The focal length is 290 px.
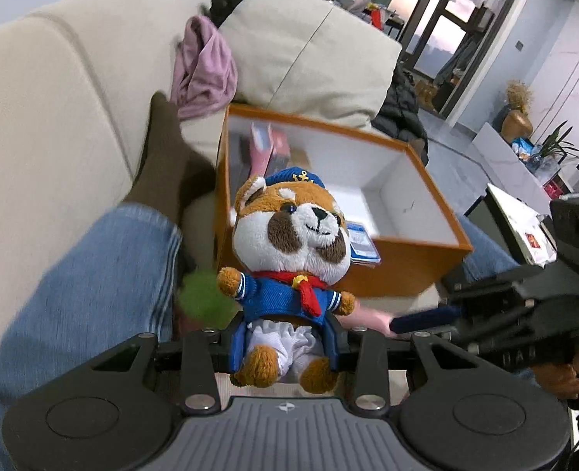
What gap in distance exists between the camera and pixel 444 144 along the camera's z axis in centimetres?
199.4

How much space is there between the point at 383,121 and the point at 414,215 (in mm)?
384

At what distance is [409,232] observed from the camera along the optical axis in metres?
0.39

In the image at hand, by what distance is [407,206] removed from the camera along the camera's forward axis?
0.40 metres

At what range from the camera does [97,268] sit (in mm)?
171

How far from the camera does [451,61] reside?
2.57m

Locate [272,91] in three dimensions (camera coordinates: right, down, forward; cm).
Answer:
(-3.1, -27.1, 50.1)

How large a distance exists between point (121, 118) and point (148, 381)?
369 millimetres

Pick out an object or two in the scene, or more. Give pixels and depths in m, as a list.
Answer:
- beige sofa (52,125): 0.212 m
- plush fox (290,238): 0.123 m
- pink cloth (203,70): 0.429 m
- orange box (413,257): 0.272 m

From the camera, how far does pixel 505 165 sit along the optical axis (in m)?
1.92

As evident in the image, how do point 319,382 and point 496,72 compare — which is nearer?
point 319,382

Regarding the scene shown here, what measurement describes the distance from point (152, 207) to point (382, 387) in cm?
27.1

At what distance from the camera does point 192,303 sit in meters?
0.21

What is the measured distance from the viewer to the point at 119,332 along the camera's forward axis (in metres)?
0.15

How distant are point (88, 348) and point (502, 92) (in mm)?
3191

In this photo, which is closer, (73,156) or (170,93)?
(73,156)

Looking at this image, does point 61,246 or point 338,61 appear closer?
point 61,246

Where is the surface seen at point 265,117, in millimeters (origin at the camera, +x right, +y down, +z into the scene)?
(-29, -145, 335)
